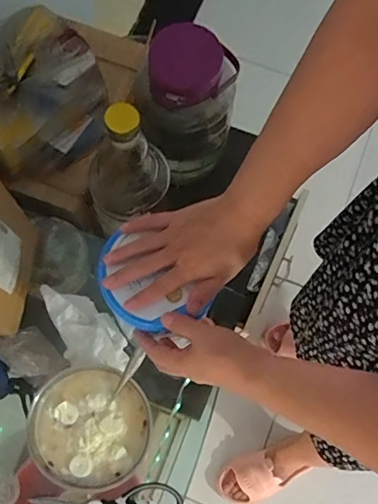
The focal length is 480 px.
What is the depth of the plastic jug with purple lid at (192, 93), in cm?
86.1
